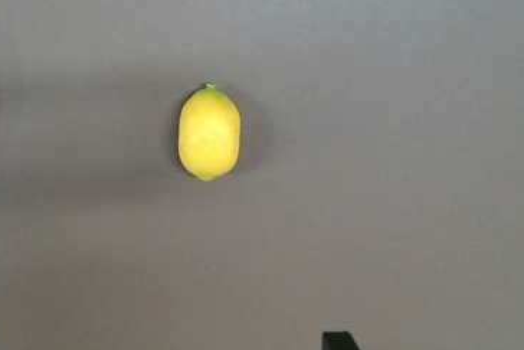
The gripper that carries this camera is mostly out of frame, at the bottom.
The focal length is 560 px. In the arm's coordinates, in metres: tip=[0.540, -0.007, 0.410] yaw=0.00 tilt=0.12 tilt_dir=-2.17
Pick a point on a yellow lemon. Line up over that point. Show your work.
Yellow lemon: at (208, 133)
Where the gripper would land: (207, 118)
Gap right in the picture: about 0.001 m
Gap up in the picture: about -0.013 m
Picture right, in the arm's axes = (cos(yaw), sin(yaw)) = (cos(0.00), sin(0.00)) = (1.000, 0.000)
Picture up, in the arm's axes = (-sin(yaw), cos(yaw)) = (0.000, 1.000)
Move = gap right * picture right + gap up * picture up = 0.001 * (1.000, 0.000) + (-0.013) * (0.000, 1.000) = (0.001, -0.013) m
New position = tip + move = (0.540, -0.007) + (0.001, -0.013) = (0.541, -0.020) m
Length of the move = sqrt(0.001^2 + (-0.013)^2) = 0.013 m
Lined up to begin with (within 0.02 m)? 0.013 < 0.02, so yes
